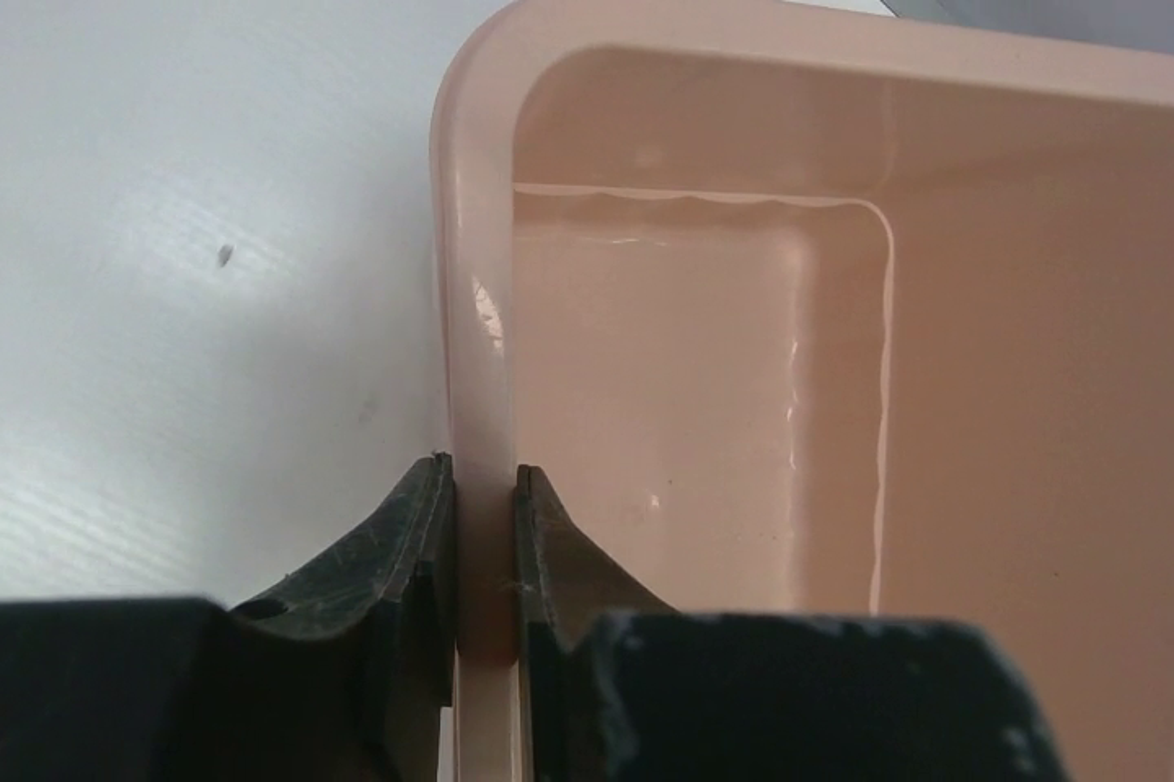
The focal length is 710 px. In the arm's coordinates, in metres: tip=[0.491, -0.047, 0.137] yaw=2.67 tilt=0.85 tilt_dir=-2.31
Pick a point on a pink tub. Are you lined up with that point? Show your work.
Pink tub: at (483, 295)
Where the gripper would land, going straight down: (410, 418)
Gap right in the image ~ -0.005 m (measured parallel to the ground, though from here the point appears right of the landing spot)
Gap up in the image ~ 0.037 m
Image right, in the arm's axes = (cos(yaw), sin(yaw)) = (cos(2.67), sin(2.67)) = (-0.891, 0.454)
Image up, in the arm's axes = (-sin(yaw), cos(yaw)) = (-0.454, -0.891)
Move = gap right * image right + gap up * image up = -0.005 * (-0.891, 0.454) + 0.037 * (-0.454, -0.891) = (-0.012, -0.035) m
Target = tip + move = (0.491, -0.047) + (-0.012, -0.035) = (0.479, -0.082) m
Distance to move = sqrt((-0.012)**2 + (-0.035)**2) = 0.037 m
Lined up (within 0.02 m)? 0.037 >= 0.02, so no
